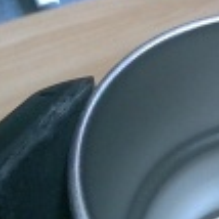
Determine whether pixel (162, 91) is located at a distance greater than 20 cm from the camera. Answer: no
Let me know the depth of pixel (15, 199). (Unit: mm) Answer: 74 mm
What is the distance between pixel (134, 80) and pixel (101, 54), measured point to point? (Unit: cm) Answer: 26.3 cm
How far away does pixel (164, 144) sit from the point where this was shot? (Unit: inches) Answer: 4.3 in
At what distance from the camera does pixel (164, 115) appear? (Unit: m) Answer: 0.105 m
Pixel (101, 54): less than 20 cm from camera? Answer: no
